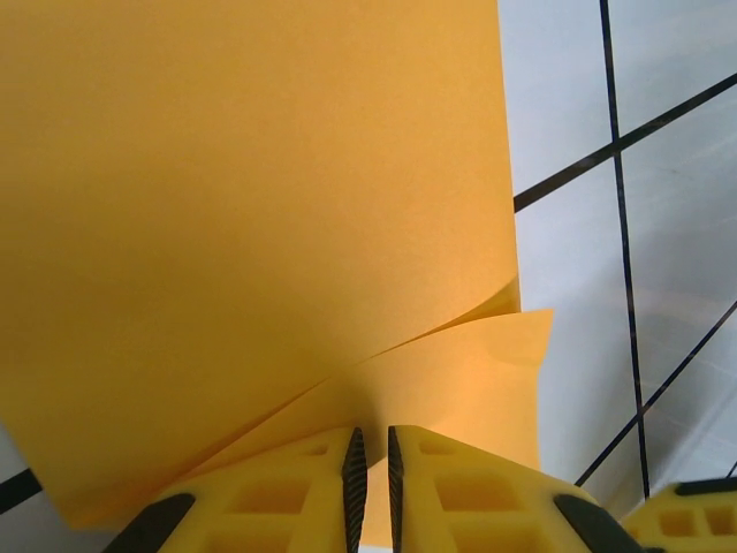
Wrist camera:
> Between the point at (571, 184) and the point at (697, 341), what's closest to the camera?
point at (571, 184)
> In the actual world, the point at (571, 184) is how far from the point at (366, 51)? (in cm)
7.1
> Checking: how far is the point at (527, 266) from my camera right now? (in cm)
11.8
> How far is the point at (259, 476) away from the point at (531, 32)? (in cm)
10.9
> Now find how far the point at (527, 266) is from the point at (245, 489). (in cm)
8.5
